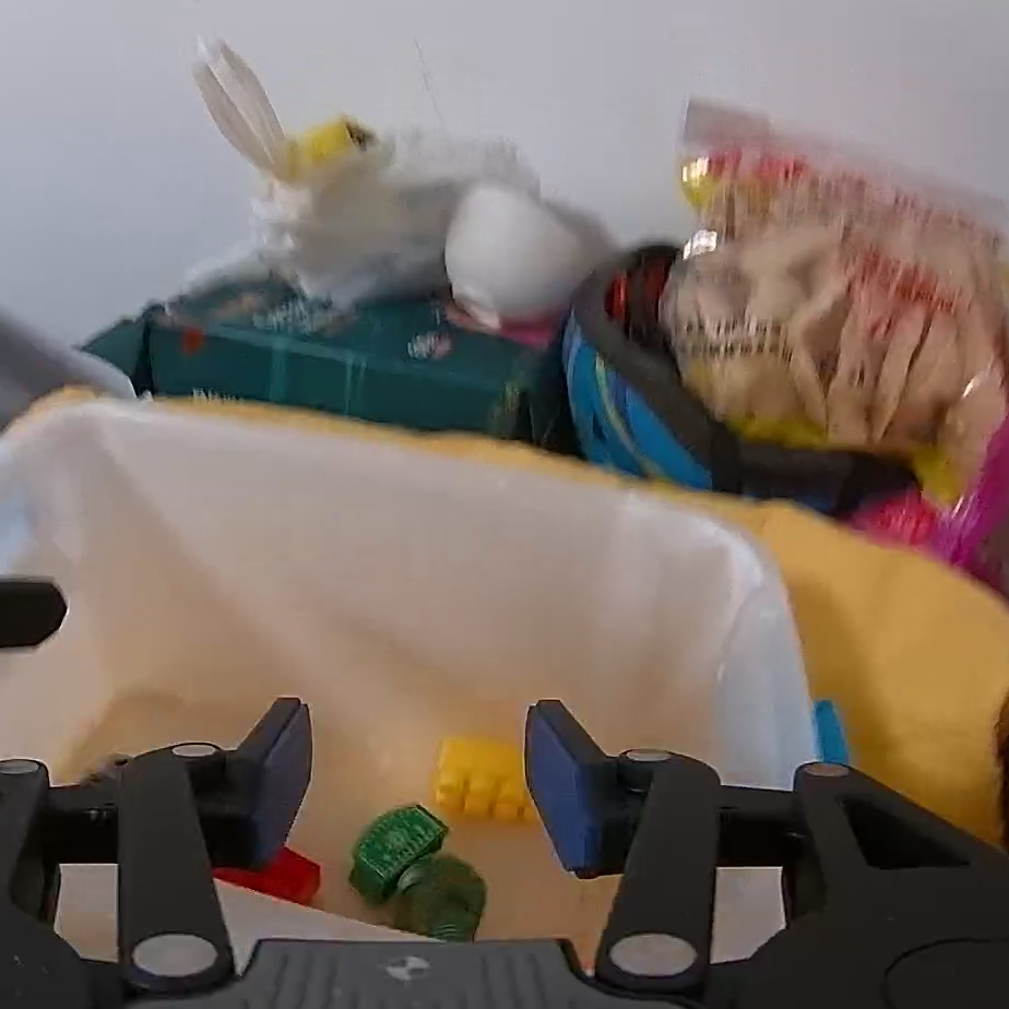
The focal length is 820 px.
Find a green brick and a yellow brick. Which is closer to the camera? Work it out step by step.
Green brick: at (394, 849), depth ~ 26.1 cm
Yellow brick: at (482, 778), depth ~ 30.5 cm
Compare the depths: 26.1 < 30.5
Closer to the camera: green brick
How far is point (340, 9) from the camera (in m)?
0.524
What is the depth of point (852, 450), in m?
0.387
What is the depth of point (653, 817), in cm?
8.0
